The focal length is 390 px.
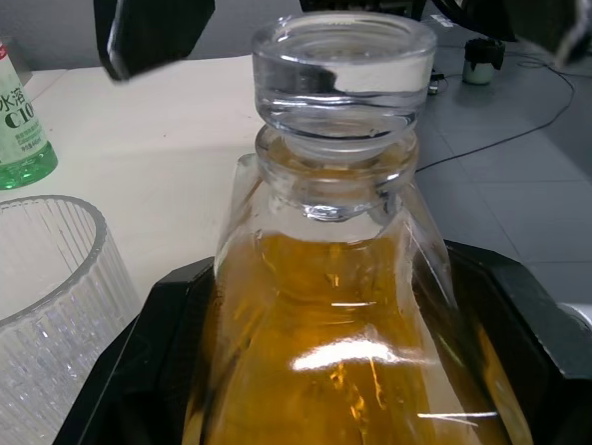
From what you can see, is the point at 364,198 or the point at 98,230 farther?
the point at 98,230

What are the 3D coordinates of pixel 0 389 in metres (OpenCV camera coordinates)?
(-0.083, 0.047, 0.108)

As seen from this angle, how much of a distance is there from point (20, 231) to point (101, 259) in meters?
0.05

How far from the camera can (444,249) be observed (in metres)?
0.08

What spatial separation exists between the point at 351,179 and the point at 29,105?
348 mm

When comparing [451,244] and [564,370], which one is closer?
[564,370]

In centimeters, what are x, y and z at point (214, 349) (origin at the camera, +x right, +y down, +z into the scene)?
(-1.5, 2.4, 7.3)

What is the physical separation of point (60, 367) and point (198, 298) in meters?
0.07

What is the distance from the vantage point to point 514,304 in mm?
64

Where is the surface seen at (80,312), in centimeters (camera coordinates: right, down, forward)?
(-6.4, 2.7, 11.5)

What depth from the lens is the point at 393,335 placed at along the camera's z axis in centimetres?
7.1

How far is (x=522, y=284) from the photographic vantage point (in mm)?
68

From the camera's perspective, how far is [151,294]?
7.1 cm

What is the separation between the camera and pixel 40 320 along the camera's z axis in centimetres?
10.5

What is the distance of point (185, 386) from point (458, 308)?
0.169ft

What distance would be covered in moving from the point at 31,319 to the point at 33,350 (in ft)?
0.04

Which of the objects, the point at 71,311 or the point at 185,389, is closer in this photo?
the point at 185,389

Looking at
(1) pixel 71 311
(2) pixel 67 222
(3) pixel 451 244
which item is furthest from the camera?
(2) pixel 67 222

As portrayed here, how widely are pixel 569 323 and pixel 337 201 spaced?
42mm

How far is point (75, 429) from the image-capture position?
0.182 ft

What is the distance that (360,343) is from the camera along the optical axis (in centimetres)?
7.0

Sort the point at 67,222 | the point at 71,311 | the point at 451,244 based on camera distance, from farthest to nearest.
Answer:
1. the point at 67,222
2. the point at 71,311
3. the point at 451,244

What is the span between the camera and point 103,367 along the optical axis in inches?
2.38
